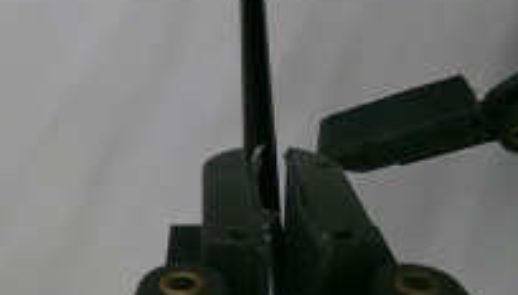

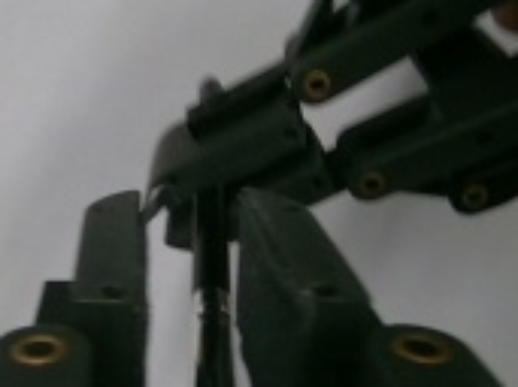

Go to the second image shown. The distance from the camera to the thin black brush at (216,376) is 93 mm.
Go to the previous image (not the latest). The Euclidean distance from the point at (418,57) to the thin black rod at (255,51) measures 125 mm.
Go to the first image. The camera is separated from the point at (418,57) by 240 mm.
